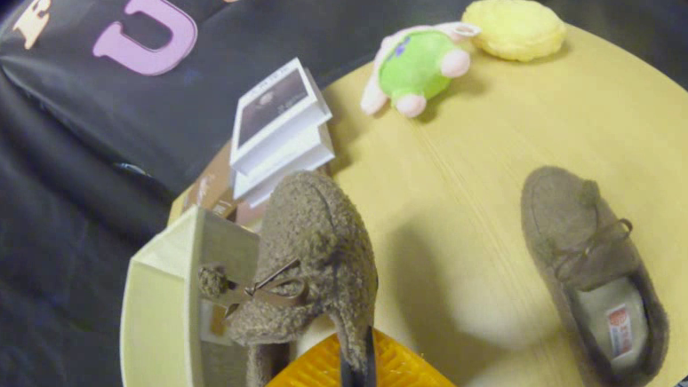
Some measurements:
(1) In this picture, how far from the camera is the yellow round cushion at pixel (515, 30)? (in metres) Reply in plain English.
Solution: The camera is separated from the yellow round cushion at pixel (515, 30) by 0.317m.
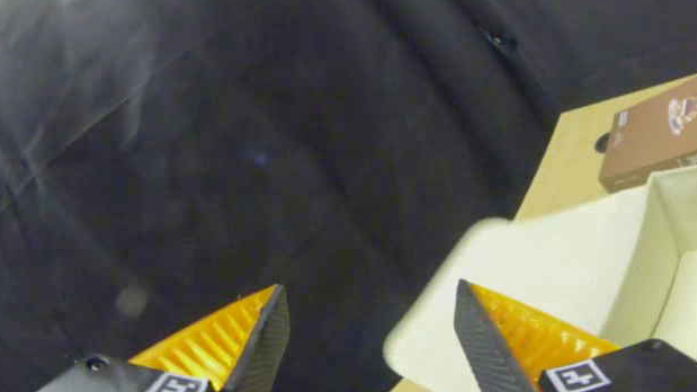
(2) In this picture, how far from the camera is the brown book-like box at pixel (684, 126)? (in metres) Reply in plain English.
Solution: The camera is separated from the brown book-like box at pixel (684, 126) by 0.349m.
